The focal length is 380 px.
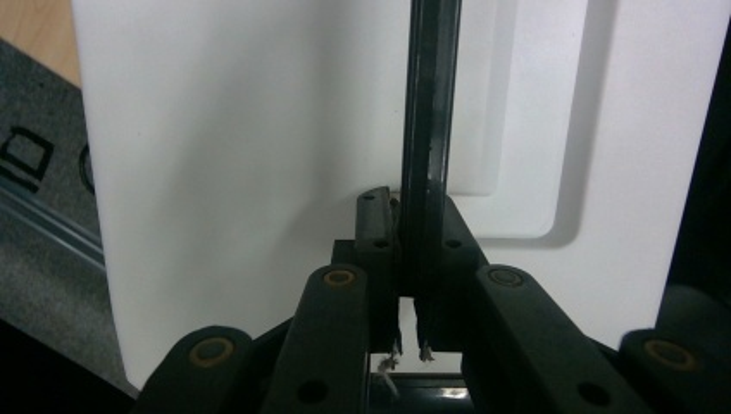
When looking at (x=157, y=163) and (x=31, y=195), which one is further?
(x=31, y=195)

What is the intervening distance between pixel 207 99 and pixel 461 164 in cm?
9.8

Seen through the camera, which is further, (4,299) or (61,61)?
(4,299)

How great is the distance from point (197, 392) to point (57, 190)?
3.845ft

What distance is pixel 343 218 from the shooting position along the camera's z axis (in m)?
0.153

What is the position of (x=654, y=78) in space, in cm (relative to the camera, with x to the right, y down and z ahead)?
(10.1, -4.5, 13.0)

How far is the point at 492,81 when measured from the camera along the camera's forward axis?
137 mm

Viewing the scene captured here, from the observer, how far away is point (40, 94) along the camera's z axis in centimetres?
89.0

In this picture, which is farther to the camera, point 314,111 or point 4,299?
point 4,299

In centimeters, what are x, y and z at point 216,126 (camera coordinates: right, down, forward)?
(-5.6, -3.0, 14.1)

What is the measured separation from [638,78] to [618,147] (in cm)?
2.4

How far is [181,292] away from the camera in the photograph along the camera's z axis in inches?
6.40

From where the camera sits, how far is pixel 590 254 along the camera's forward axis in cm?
15.3

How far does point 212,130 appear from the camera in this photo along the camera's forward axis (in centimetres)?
14.1

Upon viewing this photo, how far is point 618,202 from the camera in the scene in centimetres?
14.5

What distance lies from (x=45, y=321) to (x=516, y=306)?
1.357 meters

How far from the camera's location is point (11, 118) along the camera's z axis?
0.903 m

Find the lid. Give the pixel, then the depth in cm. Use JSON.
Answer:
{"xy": [261, 173], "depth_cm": 14.8}
